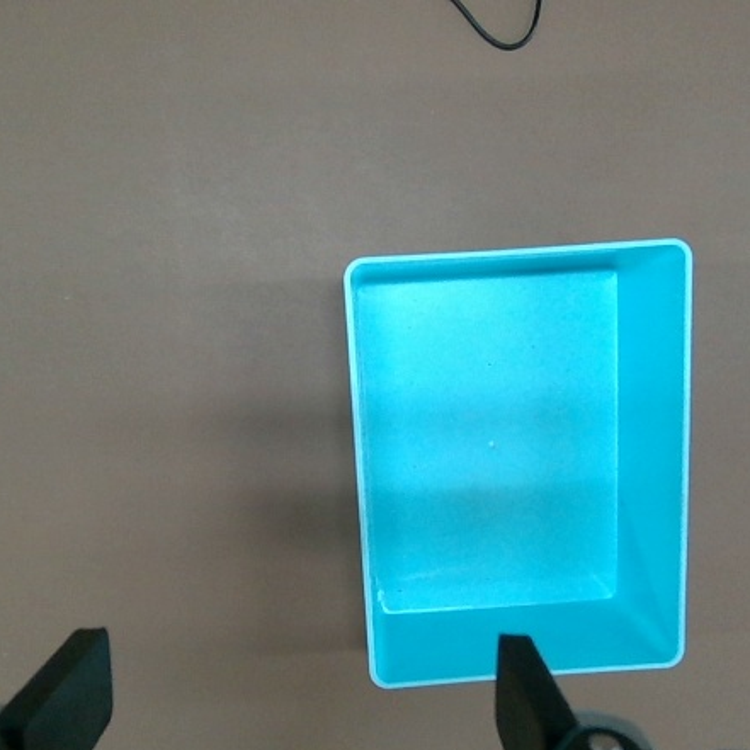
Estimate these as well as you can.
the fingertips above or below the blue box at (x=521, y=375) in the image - below
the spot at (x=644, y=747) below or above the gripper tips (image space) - below
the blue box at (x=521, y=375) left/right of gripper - right
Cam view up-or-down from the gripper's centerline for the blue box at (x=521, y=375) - up
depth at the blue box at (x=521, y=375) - 22 inches
